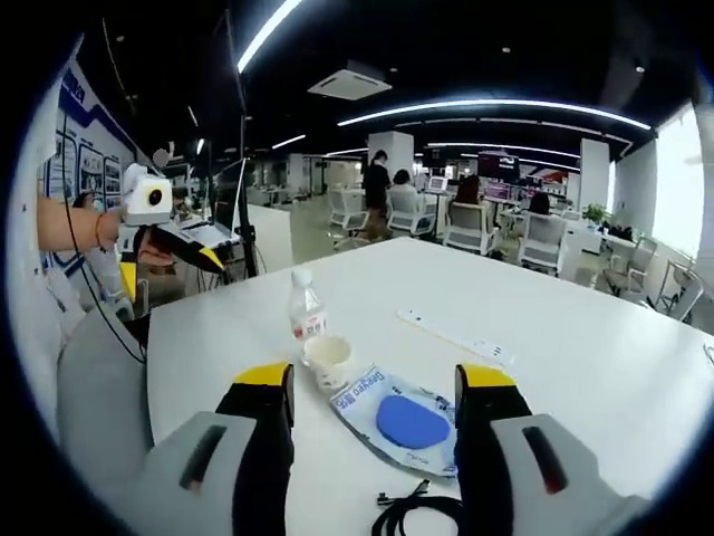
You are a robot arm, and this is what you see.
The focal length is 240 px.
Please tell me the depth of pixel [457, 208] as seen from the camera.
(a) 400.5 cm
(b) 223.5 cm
(b)
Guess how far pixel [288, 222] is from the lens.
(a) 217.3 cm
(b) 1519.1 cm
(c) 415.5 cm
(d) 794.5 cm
(a)
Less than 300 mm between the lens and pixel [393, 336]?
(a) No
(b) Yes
(a)
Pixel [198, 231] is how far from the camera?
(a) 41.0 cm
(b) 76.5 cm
(b)
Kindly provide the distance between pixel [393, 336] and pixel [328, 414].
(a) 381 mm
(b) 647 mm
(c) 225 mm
(c)
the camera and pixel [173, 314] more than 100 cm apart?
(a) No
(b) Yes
(a)
